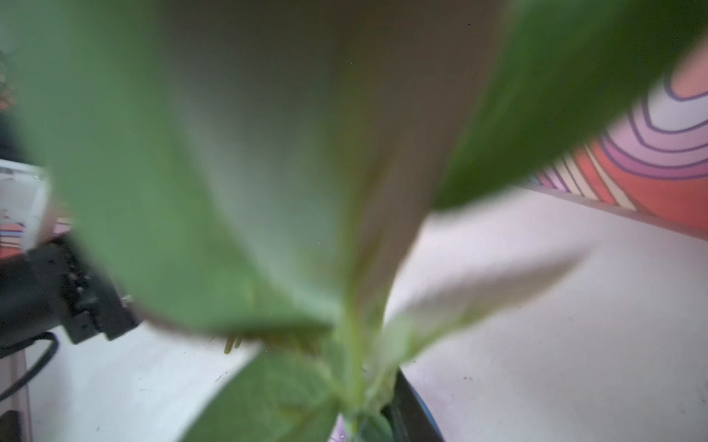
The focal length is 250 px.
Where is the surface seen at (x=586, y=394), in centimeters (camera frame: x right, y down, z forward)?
(24.2, 15.9, 24.2)

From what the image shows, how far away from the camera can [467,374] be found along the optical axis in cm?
27.3

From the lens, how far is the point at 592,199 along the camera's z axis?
0.384 metres

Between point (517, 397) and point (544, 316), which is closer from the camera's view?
point (517, 397)

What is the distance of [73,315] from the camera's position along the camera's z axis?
0.175 meters

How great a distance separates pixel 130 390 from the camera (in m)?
0.349

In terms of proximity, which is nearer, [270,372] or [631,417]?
[270,372]

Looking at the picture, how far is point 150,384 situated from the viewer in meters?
0.348

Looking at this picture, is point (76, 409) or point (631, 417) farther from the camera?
point (76, 409)

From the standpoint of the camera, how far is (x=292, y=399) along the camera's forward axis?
6.8cm

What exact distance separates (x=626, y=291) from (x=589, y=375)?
0.369 feet

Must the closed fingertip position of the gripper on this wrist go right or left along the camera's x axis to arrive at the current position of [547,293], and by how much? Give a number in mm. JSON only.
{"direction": "right", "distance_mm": 257}

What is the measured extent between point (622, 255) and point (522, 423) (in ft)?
0.786

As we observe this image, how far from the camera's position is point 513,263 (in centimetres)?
33.5

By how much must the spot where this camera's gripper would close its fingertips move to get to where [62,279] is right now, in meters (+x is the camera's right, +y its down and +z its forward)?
(-0.193, -0.012, 0.078)

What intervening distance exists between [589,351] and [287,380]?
13.67 inches

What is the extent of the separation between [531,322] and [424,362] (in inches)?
5.22

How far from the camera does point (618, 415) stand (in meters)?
0.229

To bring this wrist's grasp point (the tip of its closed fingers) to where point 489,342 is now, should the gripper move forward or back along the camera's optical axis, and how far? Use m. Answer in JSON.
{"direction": "forward", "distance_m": 0.192}

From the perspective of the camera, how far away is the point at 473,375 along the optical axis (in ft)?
0.889

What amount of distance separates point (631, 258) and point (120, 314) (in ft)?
1.762

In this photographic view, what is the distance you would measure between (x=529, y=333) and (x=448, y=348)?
0.091 meters

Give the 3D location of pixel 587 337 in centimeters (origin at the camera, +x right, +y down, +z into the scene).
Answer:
(27.0, 11.9, 26.8)

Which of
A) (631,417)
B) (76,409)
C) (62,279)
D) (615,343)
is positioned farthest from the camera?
(76,409)

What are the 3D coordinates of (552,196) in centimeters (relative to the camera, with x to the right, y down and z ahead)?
(34.4, -3.6, 39.8)

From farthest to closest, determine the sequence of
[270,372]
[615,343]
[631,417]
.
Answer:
[615,343]
[631,417]
[270,372]

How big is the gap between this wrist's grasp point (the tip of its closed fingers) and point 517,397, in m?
0.269
